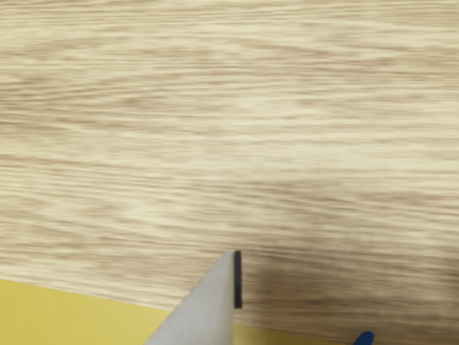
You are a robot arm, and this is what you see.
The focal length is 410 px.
Query: how far ahead along the gripper direction is the surface at column 87, row 125
Answer in m. A rough figure will do. Just the number.
Result: 0.10
Query: The surface at column 87, row 125, left of the hand or right of it?
Result: left
Query: From the fingertips, how far forward (along the gripper axis) is the surface at column 116, row 200, in m? A rough figure will do. Just the number.
Result: 0.08
Query: What is the full left/right, up/down, forward/back move of the jaws toward the surface at column 46, row 325, in m? A rough figure will do. Just the number. Count right and down and forward as positive.
Result: -0.14, 0.07, 0.06
Query: how much to nudge the hand left or right for the surface at column 116, row 200
Answer in m. A rough figure will do. Just the number. Use signs: + is right.
Result: -0.10
